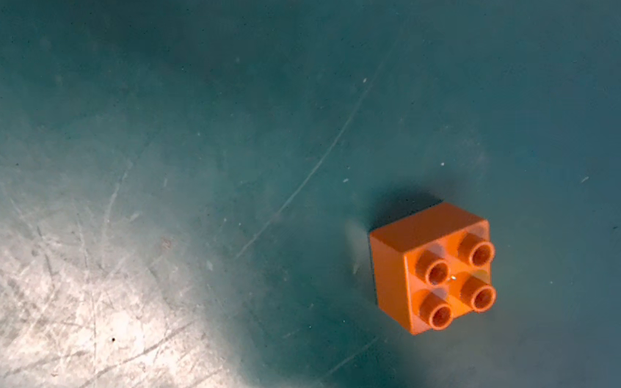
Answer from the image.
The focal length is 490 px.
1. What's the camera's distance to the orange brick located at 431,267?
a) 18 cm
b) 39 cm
a)
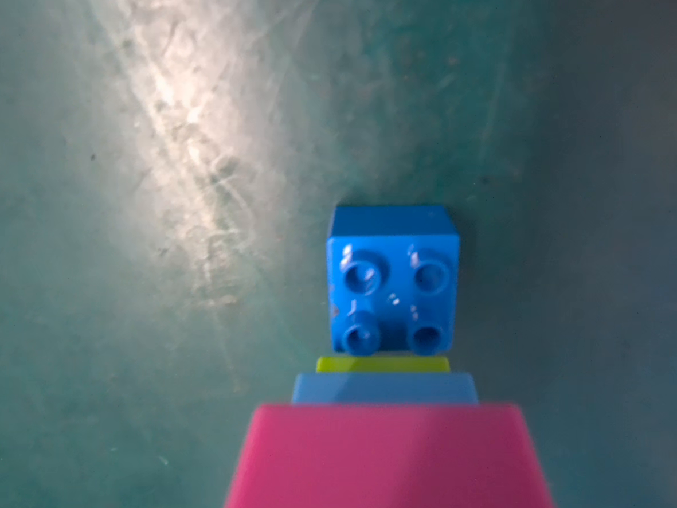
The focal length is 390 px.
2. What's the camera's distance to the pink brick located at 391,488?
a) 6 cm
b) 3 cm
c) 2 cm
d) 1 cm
a)
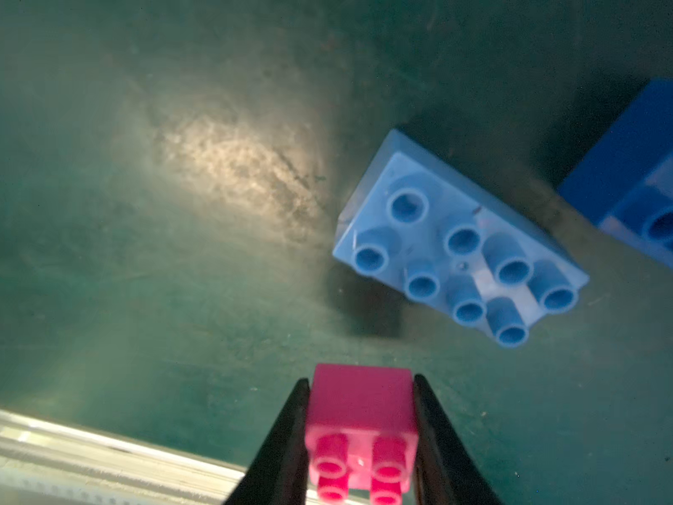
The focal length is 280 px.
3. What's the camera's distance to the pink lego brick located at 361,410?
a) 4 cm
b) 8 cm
b)
